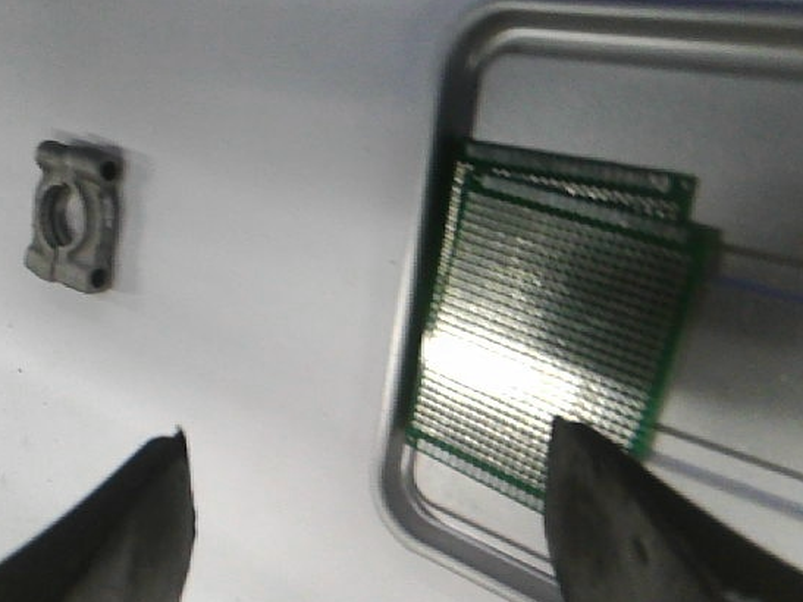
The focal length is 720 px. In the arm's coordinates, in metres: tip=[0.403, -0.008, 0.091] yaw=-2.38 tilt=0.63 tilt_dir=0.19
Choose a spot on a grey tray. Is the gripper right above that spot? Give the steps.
Grey tray: at (708, 93)
Going straight down, the gripper lands at: (536, 396)
Error right in the picture ≈ 0.041 m
Error up in the picture ≈ 0.070 m
Picture right, in the arm's axes = (cos(yaw), sin(yaw)) = (cos(-2.38), sin(-2.38)) = (-0.724, -0.690)
Picture up, in the arm's axes = (-sin(yaw), cos(yaw)) = (0.690, -0.724)
Move = error right × picture right + error up × picture up = 0.041 × (-0.724, -0.690) + 0.070 × (0.690, -0.724) = (0.019, -0.079) m
New position = tip + move = (0.403, -0.008) + (0.019, -0.079) = (0.422, -0.087) m
Distance to move = √(0.019² + (-0.079)²) = 0.081 m
Lined up (within 0.02 m)? 0.081 ≥ 0.02, so no
